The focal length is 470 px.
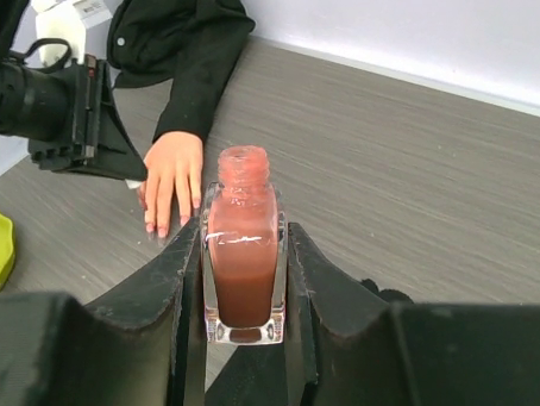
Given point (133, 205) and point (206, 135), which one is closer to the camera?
point (133, 205)

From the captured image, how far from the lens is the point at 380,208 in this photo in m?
0.533

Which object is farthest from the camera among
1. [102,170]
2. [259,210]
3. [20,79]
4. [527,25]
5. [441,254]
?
[527,25]

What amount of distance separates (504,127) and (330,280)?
57.4 centimetres

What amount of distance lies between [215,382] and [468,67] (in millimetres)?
526

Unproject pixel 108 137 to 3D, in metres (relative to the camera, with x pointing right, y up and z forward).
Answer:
(-0.148, 0.060, 0.420)

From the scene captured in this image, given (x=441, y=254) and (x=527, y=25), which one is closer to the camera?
(x=441, y=254)

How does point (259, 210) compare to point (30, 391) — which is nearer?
point (30, 391)

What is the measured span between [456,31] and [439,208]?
0.868 feet

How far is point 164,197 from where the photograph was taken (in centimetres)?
56.3

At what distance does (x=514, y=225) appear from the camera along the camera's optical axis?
492mm

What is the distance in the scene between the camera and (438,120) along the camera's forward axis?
2.002ft

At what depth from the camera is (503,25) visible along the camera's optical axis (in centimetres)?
57.4

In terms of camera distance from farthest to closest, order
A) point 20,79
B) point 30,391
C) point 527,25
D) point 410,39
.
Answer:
point 410,39
point 527,25
point 20,79
point 30,391

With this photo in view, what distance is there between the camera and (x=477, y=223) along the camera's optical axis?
50.1cm

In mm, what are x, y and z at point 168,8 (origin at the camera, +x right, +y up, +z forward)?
(-172, 327, 762)

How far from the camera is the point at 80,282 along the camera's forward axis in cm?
53.3

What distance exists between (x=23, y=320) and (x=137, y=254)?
534 millimetres

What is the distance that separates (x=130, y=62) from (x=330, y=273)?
757 millimetres

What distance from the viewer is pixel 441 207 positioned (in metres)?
0.521

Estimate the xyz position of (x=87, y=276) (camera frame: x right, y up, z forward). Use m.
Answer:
(-0.211, -0.085, 0.537)

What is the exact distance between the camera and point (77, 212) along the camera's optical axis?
606mm

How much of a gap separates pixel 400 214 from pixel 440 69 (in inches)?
10.88
